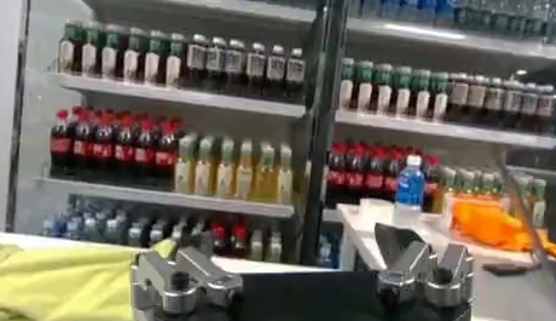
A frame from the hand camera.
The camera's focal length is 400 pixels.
(1) Depth difference? the surface at (543, 75) vs. the surface at (28, 217). Give it in m.
Solution: approximately 0.24 m
(2) How far into the scene is the surface at (545, 107), counting from the camera? Give it in m.
Solution: approximately 1.48 m
(3) In the actual world, the surface at (28, 217) is how far from the surface at (412, 6)? Give it in m.
Solution: approximately 1.54 m
(4) Estimate the camera's range to the surface at (441, 167). Give it in m.
Solution: approximately 1.50 m
